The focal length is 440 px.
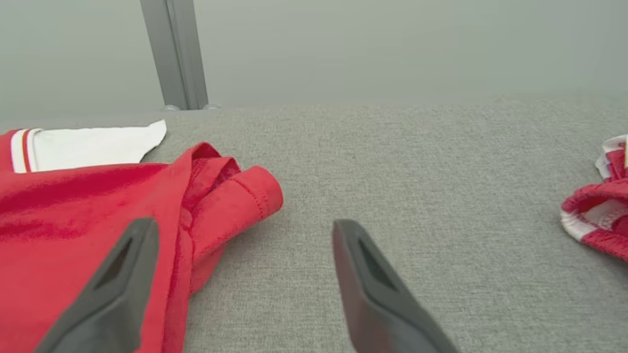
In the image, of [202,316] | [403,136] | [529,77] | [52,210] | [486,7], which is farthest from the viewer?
[529,77]

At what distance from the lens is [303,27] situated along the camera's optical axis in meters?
0.66

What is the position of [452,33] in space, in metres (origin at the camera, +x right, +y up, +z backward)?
(0.194, 0.204, -0.688)

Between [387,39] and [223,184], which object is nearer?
[223,184]

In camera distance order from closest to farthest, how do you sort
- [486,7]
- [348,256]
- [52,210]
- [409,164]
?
[348,256]
[52,210]
[409,164]
[486,7]

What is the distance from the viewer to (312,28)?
2.187 feet

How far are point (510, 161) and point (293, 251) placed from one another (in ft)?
0.56

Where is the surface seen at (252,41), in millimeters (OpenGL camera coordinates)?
(-92, 204, -671)

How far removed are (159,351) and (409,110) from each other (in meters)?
0.30

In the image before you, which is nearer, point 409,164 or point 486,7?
point 409,164

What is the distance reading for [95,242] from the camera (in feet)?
0.77

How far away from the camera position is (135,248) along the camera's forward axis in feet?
0.29

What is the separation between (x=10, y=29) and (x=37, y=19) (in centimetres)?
5.2

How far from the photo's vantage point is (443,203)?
0.29 meters

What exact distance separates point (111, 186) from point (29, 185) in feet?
0.16

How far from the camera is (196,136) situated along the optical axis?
0.36 meters

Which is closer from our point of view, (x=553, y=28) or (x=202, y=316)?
(x=202, y=316)

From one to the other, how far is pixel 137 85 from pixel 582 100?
22.90 inches

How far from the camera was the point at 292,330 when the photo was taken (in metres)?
0.20

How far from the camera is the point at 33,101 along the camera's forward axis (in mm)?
684

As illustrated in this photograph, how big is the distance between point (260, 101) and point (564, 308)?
57.0 cm

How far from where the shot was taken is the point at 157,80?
0.69 metres

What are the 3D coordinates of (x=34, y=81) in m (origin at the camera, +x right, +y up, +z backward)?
(-0.458, 0.160, -0.665)
